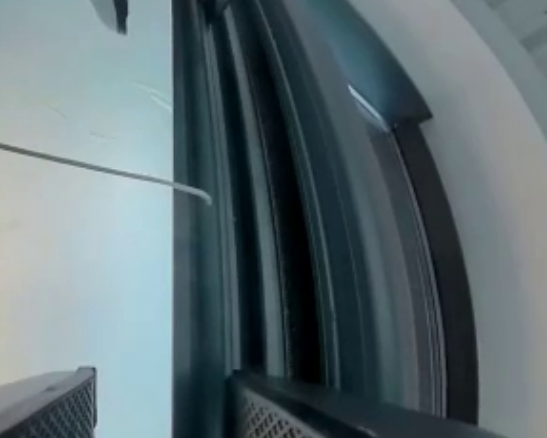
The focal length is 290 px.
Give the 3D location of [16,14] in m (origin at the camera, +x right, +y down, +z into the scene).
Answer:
(-0.181, -0.171, 0.137)

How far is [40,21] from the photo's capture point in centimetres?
15.2

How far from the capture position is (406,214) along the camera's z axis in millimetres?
753

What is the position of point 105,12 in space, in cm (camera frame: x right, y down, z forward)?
(-9.1, -13.3, 13.7)

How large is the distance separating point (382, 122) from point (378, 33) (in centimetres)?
27.6

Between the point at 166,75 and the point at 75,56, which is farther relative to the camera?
the point at 166,75

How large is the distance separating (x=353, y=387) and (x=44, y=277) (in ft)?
0.51

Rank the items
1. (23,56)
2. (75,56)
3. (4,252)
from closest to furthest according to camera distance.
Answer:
(4,252) < (23,56) < (75,56)

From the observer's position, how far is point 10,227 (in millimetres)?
107

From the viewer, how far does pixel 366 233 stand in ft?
0.43

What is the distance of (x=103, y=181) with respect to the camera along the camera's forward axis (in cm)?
15.7

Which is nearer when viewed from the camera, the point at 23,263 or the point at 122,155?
the point at 23,263

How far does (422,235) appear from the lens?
0.75m

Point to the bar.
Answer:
[189, 221]

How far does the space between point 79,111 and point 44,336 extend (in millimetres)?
147

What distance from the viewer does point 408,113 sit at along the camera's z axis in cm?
81.5

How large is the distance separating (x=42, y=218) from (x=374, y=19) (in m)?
0.67

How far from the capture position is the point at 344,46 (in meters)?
0.57
